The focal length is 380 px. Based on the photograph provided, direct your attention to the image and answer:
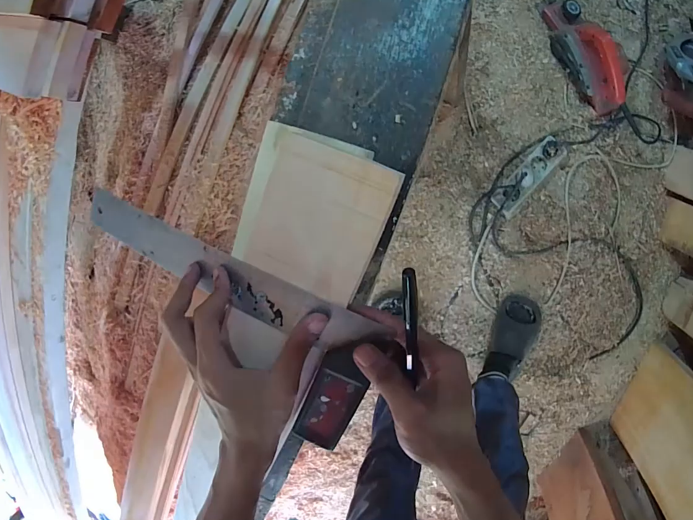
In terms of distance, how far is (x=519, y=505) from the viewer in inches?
18.28

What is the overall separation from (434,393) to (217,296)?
0.168 metres

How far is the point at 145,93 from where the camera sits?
820 mm

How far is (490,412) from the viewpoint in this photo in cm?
65.6

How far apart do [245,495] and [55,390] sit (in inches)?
21.36

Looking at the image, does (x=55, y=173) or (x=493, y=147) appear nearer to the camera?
(x=55, y=173)

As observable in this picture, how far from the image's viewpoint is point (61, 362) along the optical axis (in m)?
0.531

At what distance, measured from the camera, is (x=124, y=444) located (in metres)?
0.882

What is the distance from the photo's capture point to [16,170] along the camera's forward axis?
38.8 centimetres

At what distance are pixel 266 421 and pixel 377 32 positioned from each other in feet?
1.023

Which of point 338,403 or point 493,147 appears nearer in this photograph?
point 338,403

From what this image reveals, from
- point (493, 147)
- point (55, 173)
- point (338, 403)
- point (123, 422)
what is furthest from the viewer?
point (123, 422)

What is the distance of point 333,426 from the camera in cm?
28.9

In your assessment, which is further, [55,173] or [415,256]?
[415,256]

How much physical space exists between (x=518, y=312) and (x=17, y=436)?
1.132 m

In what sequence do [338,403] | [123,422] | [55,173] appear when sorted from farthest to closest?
[123,422] → [55,173] → [338,403]

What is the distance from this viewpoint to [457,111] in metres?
0.750

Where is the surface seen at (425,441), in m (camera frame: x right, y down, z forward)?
(0.054, 0.118, 0.228)

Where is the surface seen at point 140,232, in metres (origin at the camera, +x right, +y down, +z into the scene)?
(-0.177, -0.023, 0.296)

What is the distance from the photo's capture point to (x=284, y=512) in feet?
3.874

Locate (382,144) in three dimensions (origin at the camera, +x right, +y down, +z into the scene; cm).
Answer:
(2.9, -8.9, 28.8)

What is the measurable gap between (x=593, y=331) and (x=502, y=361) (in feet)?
0.814

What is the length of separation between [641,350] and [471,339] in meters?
0.475
